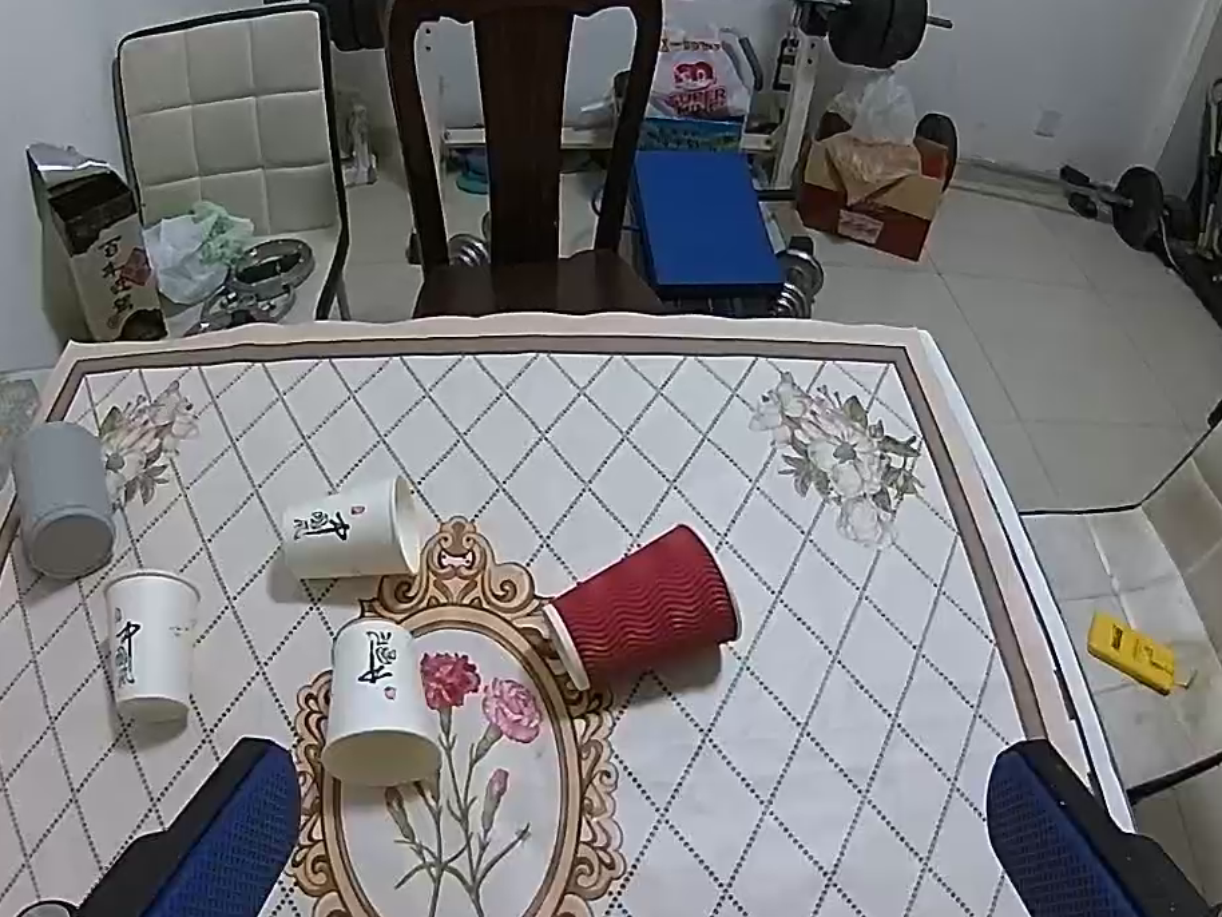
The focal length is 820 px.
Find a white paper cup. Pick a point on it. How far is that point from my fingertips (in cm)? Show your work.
Where the fingertips would meet: pixel (651, 734), depth ≈ 12.9 cm
White paper cup: pixel (350, 526), depth ≈ 54.1 cm
Forward = object depth − fingertip depth = 54.1 − 12.9 = 41.2 cm
Right of the fingertips ≈ -20.3 cm
Down from the fingertips ≈ -2.4 cm
Distance = √(forward² + right² + down²) = √(41.2² + (-20.3)² + (-2.4)²) = 46.0 cm
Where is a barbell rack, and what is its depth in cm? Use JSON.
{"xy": [830, 4], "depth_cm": 178.8}
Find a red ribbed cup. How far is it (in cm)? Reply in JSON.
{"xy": [645, 619], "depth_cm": 51.2}
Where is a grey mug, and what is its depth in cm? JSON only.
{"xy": [63, 496], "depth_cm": 51.0}
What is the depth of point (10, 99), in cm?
80.2
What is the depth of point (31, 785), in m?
0.444
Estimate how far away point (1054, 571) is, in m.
1.041
